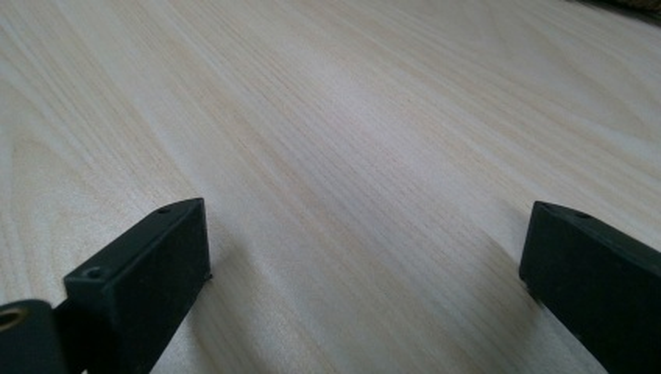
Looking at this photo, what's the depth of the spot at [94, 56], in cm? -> approx. 13.7 centimetres
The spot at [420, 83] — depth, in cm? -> approx. 13.0 centimetres
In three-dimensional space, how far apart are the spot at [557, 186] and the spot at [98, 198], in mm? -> approx. 148 millimetres
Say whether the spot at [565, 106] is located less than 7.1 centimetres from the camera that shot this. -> no
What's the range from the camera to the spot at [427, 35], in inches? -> approx. 5.6 inches
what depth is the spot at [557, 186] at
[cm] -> approx. 10.9 centimetres
